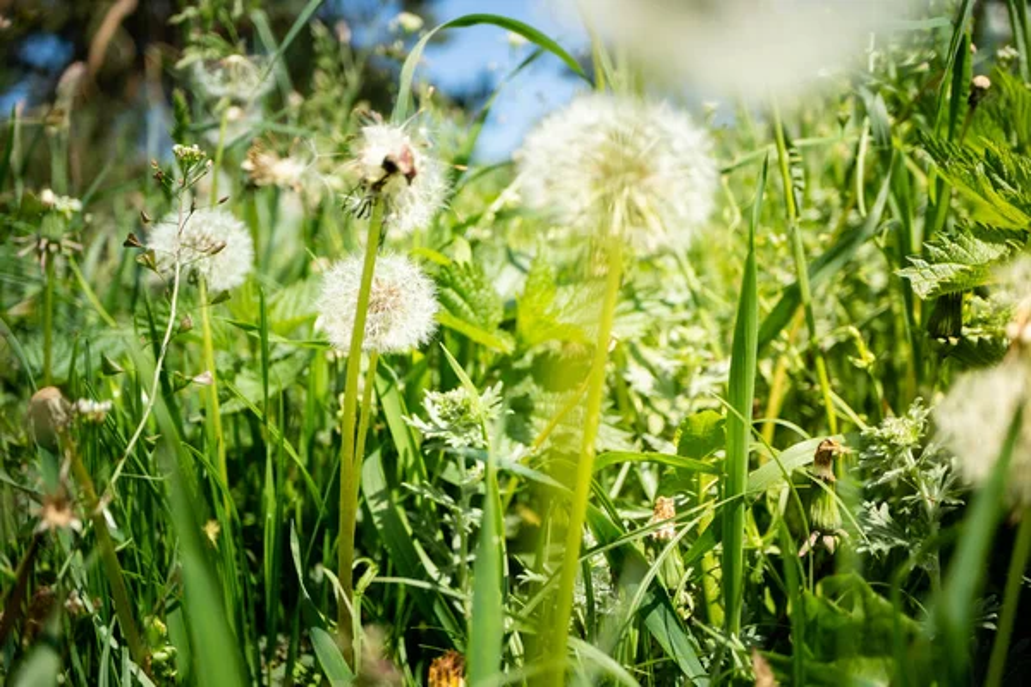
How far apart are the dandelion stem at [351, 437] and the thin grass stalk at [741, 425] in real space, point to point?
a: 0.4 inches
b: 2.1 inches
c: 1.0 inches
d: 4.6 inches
d: 4.6 inches
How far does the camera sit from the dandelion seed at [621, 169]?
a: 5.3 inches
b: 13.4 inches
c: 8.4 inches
b: 13.4 inches
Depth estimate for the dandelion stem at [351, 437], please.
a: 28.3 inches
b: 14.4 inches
b: 14.4 inches
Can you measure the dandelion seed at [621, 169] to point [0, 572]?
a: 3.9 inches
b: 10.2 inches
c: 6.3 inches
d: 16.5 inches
b: 10.2 inches
